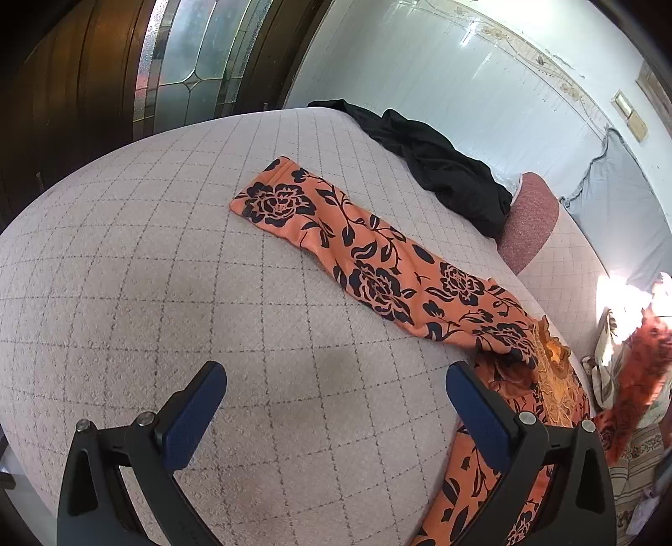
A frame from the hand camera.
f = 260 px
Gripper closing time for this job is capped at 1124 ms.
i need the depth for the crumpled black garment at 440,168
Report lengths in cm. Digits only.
43.9
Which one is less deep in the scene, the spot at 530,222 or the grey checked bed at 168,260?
grey checked bed
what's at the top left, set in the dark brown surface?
a leaded glass panel
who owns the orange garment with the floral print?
Can't tell who owns it from the photo.
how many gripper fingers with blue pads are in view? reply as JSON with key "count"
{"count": 2}
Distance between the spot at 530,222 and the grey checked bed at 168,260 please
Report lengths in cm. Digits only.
67.8
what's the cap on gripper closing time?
1124 ms
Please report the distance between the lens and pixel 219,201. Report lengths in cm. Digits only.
22.3
